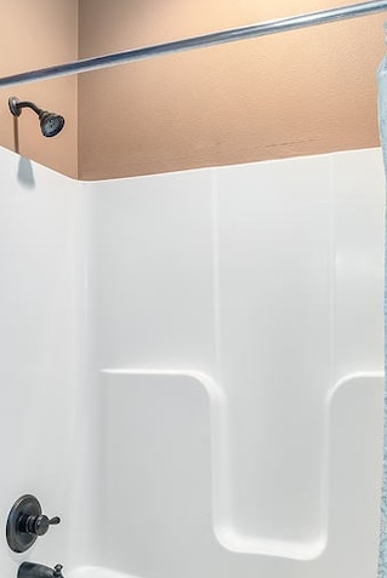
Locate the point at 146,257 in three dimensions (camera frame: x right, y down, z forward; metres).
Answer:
(-0.16, -0.10, 2.31)

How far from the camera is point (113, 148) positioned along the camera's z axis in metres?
2.52

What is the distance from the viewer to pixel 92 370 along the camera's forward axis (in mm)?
2329

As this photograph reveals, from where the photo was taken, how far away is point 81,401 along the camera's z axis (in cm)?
231

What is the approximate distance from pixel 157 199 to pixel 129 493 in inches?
39.8

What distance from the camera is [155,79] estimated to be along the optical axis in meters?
2.48

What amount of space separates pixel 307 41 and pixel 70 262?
1062 mm

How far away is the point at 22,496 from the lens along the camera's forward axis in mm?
1921

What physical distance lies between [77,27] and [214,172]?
882 millimetres

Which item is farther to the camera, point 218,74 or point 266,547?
point 218,74

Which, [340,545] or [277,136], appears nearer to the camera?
[340,545]

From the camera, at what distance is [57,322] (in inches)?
87.3

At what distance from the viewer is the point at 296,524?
2011 mm

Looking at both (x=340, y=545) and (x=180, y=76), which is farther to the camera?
(x=180, y=76)

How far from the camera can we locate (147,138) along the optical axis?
2.46 metres

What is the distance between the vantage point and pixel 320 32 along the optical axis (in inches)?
89.4

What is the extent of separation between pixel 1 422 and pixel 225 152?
1.17m

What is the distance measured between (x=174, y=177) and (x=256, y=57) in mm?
482

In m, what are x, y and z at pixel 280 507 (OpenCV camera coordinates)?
(0.27, 0.69, 2.04)

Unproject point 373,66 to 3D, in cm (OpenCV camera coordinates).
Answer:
(56, -69, 220)

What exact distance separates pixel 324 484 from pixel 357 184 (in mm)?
913
